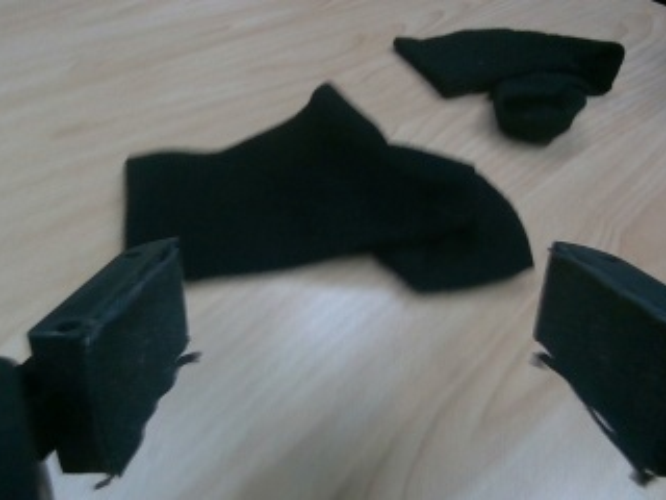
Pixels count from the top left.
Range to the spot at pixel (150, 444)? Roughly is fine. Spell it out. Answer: thirteen centimetres
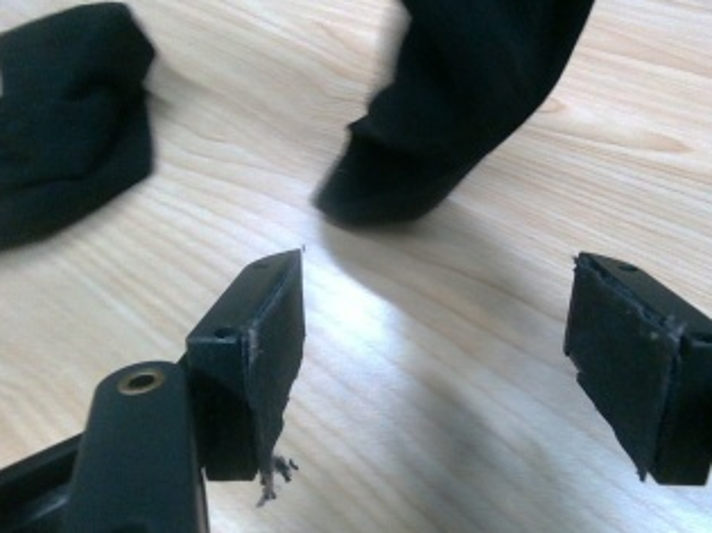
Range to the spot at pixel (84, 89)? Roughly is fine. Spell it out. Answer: twenty centimetres
